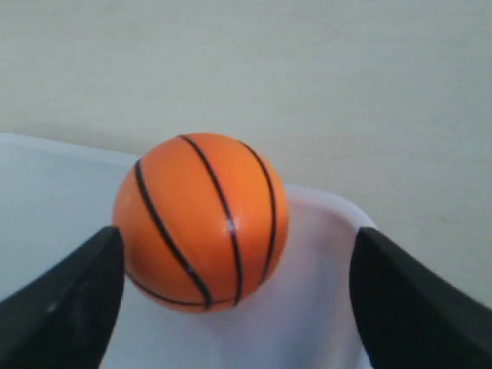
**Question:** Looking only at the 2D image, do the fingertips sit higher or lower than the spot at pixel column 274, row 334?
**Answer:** In the 2D image, the fingertips appear higher than the spot at pixel column 274, row 334.

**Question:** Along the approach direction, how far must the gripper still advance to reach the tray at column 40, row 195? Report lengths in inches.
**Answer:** Approx. 4.3 inches.

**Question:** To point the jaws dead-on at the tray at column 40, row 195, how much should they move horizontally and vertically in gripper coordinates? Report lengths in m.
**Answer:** Shift 0.107 metres to the left and 0.035 metres down.

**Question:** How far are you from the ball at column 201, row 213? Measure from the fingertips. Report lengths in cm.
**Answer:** 2.3 centimetres in a straight line.

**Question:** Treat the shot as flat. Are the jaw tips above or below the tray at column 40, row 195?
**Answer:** In the shot, the jaw tips are below the tray at column 40, row 195.

